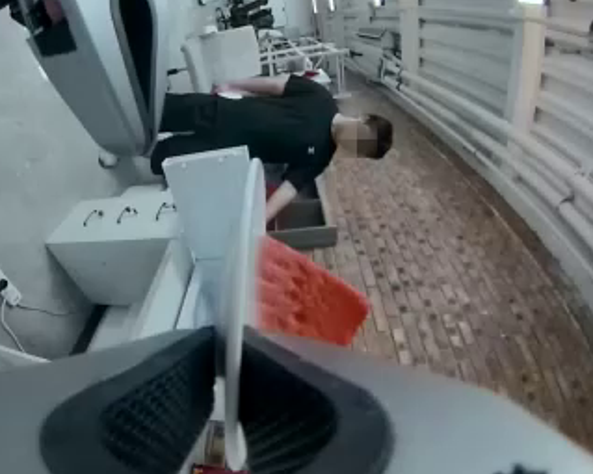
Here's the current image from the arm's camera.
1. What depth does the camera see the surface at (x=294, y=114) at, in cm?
130.9 centimeters.
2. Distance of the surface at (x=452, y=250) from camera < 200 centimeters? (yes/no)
Yes.
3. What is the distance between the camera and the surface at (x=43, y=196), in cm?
90.0 centimeters.
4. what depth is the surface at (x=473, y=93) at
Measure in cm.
234.2 centimeters.
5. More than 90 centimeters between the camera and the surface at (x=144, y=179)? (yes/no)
Yes.
